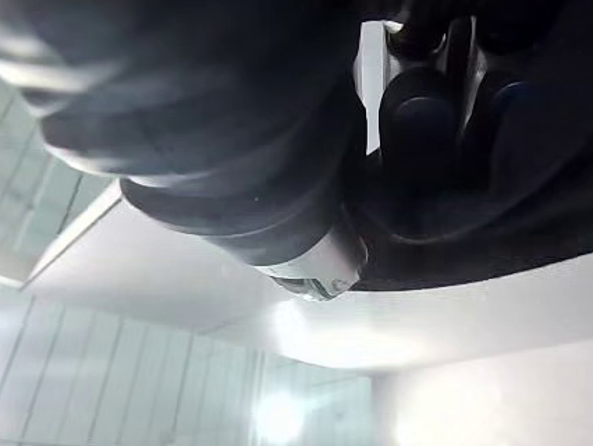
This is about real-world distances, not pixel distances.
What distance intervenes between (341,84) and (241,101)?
1.04 inches

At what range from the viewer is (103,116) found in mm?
55

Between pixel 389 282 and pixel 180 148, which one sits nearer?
pixel 180 148

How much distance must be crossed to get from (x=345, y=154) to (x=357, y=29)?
2.4 centimetres

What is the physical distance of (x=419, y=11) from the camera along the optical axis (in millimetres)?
77

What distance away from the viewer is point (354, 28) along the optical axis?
0.06 metres

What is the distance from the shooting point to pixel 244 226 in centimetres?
7.6

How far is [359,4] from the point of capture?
0.212 feet

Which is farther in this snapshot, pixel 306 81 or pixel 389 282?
pixel 389 282

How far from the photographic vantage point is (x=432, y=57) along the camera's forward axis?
0.09 m

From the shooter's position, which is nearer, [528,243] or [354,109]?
[354,109]

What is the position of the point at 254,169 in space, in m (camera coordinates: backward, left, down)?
(-0.066, 0.006, -0.008)

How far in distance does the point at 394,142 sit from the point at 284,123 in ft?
0.13

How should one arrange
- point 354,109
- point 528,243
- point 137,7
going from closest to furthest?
point 137,7, point 354,109, point 528,243

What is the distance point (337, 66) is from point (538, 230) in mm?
71

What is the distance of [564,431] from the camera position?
29.43 inches

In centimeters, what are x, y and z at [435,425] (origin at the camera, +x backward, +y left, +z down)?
(-95.4, -32.5, 47.6)

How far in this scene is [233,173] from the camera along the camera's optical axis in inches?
2.60

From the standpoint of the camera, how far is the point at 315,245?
0.287 feet

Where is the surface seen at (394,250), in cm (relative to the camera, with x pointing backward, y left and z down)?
(-10.6, -2.5, 0.7)

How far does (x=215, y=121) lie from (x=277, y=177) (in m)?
0.02

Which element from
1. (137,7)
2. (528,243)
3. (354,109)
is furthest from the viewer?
(528,243)
